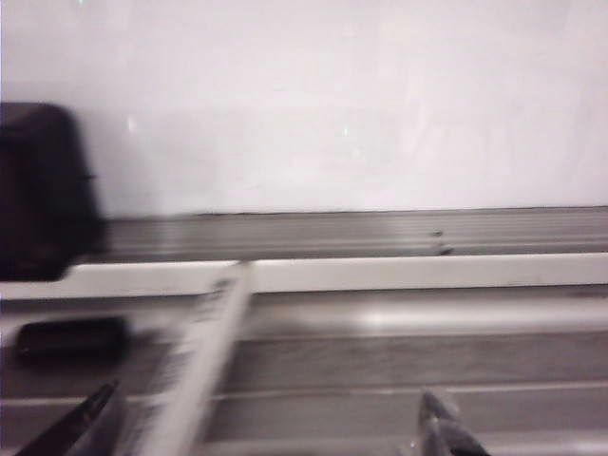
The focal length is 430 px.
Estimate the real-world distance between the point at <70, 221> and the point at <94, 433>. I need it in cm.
7.1 centimetres
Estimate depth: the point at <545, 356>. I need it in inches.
5.6 inches
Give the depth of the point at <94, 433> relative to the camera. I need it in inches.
3.3 inches
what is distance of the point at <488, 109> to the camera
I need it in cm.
13.8 centimetres
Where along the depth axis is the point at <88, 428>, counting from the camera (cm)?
8.0 centimetres
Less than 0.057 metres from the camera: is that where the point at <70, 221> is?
Nope
